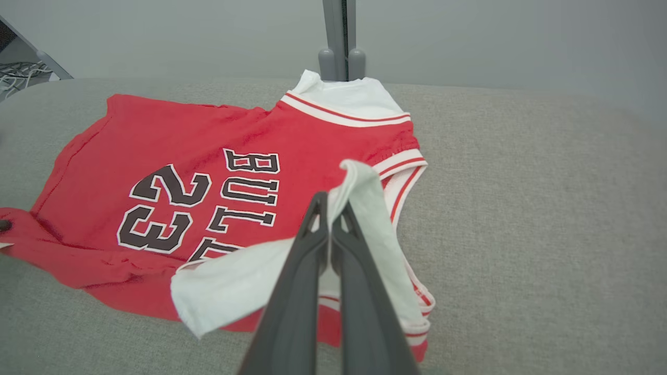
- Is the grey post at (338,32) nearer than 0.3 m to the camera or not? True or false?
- False.
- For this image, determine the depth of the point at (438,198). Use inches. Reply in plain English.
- The range from the camera to the point at (438,198) is 9.2 in.
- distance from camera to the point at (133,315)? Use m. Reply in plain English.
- Relative to the camera, the point at (133,315) sits at a depth of 0.206 m.
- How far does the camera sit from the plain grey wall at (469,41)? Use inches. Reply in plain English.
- The plain grey wall at (469,41) appears at a camera distance of 19.2 in.
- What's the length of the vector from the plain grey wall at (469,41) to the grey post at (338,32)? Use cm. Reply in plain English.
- The plain grey wall at (469,41) and the grey post at (338,32) are 26.1 cm apart.
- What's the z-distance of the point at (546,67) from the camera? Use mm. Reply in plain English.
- The point at (546,67) lies at roughly 491 mm from the camera.
